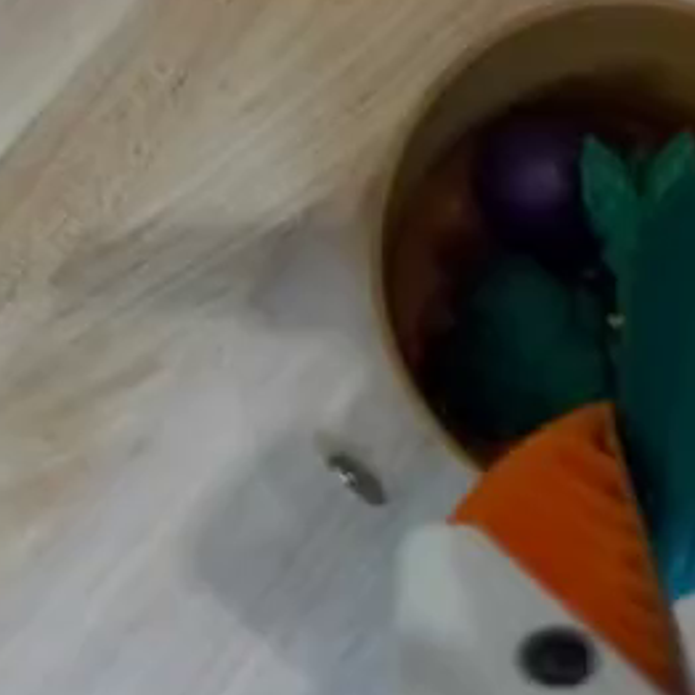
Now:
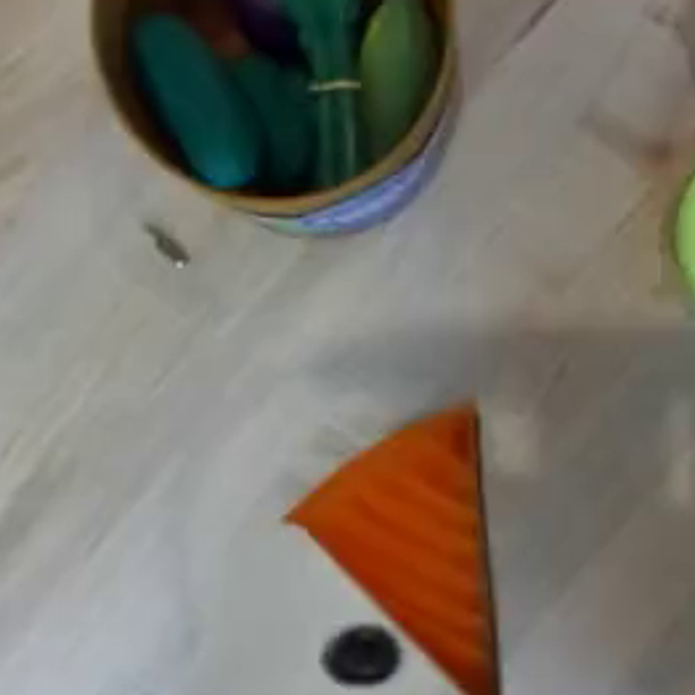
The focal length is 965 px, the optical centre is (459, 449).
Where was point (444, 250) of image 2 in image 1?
out of view
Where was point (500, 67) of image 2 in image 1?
out of view
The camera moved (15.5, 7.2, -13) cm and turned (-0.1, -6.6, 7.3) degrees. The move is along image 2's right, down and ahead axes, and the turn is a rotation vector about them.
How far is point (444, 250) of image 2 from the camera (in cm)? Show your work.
In image 1: out of view, so can't triangulate
Depth ≈ 47.1 cm
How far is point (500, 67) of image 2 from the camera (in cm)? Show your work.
In image 1: out of view, so can't triangulate
Depth ≈ 46.9 cm
